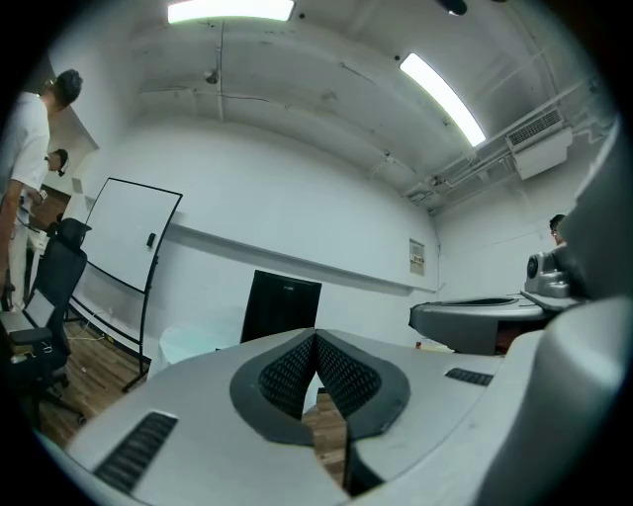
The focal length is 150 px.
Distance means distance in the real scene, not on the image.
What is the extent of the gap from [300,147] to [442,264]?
9.767ft

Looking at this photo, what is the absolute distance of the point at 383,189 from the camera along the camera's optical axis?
2.084 metres

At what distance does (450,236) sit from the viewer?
215.5 centimetres

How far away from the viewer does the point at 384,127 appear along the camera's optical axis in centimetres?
144.7

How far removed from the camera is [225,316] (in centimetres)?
117.7

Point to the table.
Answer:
(188, 346)

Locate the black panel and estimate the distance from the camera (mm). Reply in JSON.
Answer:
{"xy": [281, 306], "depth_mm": 784}

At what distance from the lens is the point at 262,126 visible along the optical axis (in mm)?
1533

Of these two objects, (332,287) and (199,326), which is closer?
(199,326)

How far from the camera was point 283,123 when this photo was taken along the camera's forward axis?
1489mm

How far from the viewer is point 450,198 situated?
204.3cm

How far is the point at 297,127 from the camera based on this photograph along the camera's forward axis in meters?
1.543

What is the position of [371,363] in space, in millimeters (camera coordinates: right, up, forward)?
(26, -52, 58)

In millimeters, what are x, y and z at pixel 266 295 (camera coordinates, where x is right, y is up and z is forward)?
(-273, -231, 773)

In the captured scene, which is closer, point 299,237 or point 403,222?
point 299,237

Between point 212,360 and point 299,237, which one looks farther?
point 299,237

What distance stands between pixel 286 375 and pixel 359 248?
1.694 metres

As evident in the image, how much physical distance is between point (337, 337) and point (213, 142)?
2183mm

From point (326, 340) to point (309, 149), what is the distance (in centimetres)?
217.9
